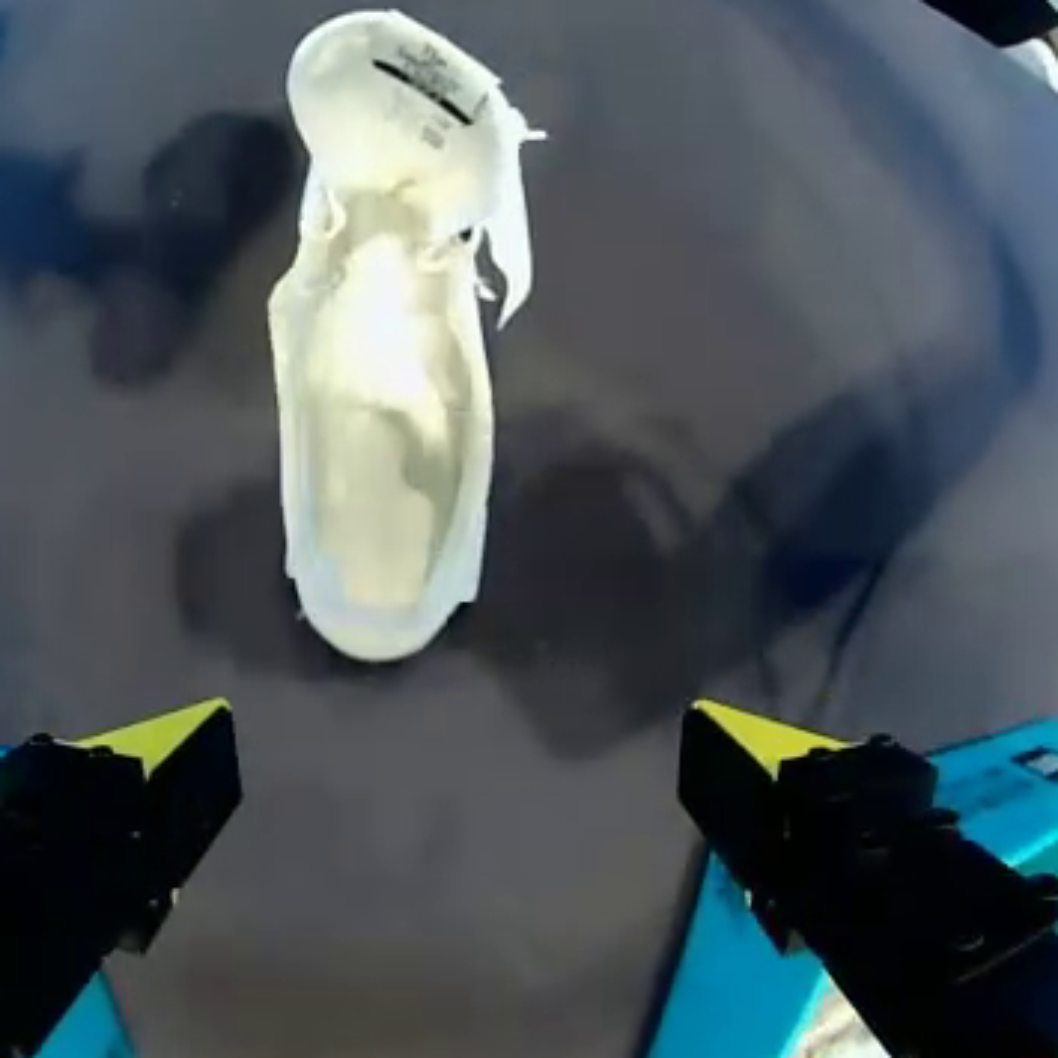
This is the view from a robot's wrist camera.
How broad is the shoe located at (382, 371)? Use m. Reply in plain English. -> Approximately 0.072 metres.
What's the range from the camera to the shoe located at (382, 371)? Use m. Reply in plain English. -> I'd estimate 0.215 metres.
